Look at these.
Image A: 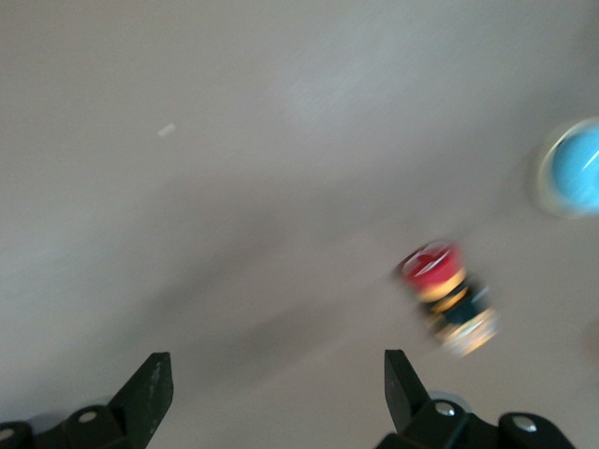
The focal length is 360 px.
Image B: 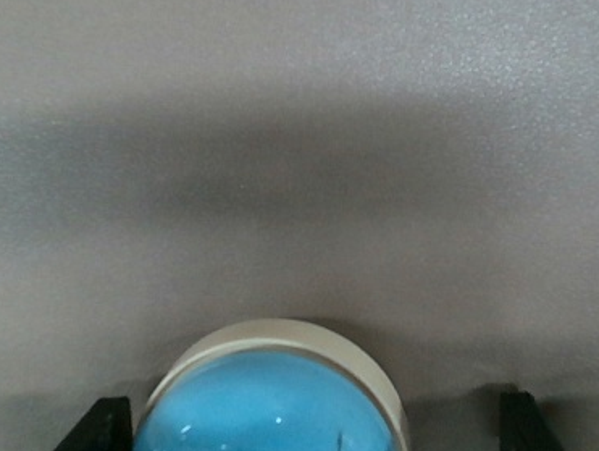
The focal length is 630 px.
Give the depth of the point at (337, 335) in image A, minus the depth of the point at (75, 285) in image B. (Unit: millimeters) 126 millimetres.
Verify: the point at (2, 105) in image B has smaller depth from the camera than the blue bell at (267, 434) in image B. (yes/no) No.
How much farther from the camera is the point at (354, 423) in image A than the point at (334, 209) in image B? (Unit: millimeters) 154 millimetres.
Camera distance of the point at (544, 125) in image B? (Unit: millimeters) 134 millimetres.
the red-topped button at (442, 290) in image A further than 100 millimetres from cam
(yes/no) Yes.
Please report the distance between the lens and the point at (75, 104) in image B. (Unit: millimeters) 149 millimetres.
